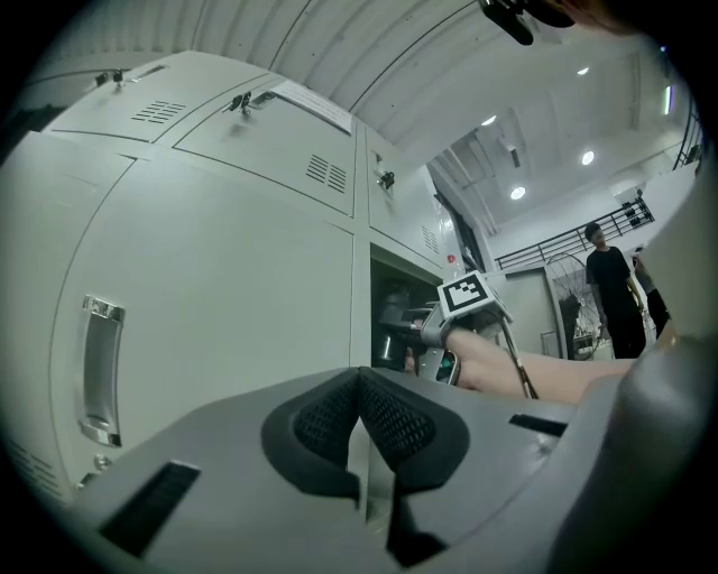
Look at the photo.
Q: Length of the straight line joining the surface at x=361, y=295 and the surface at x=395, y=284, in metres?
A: 0.161 metres.
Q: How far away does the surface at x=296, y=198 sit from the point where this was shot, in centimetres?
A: 19.0 centimetres.
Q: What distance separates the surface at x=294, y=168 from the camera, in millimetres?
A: 200 millimetres.
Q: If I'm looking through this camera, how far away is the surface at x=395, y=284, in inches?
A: 14.0 inches.
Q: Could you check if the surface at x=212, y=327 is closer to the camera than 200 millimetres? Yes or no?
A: Yes.
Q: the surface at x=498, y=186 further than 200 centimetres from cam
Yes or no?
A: Yes.
